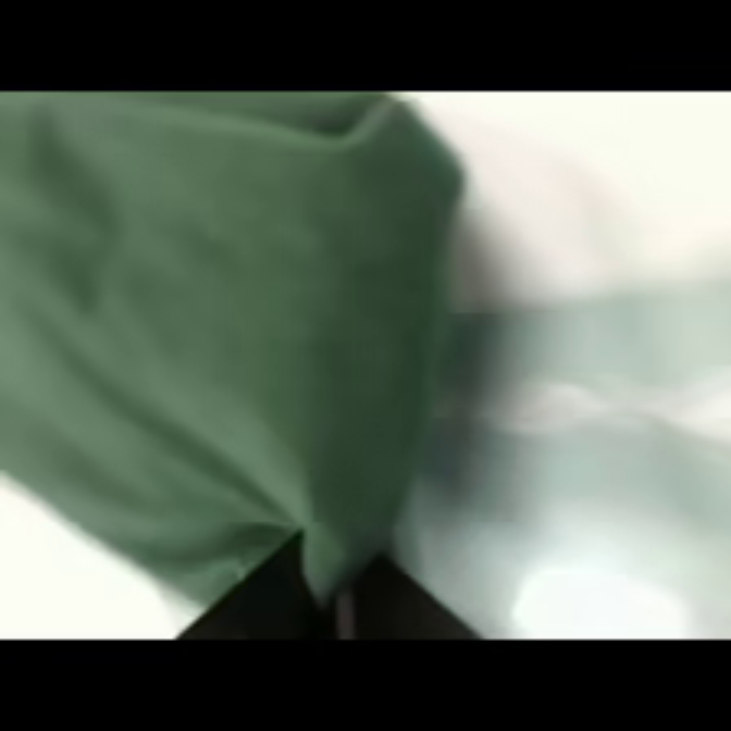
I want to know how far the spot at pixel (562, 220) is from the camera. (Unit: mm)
around 127 millimeters

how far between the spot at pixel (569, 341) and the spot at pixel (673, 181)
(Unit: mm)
around 33 millimeters

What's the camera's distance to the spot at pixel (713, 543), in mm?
around 129 millimeters

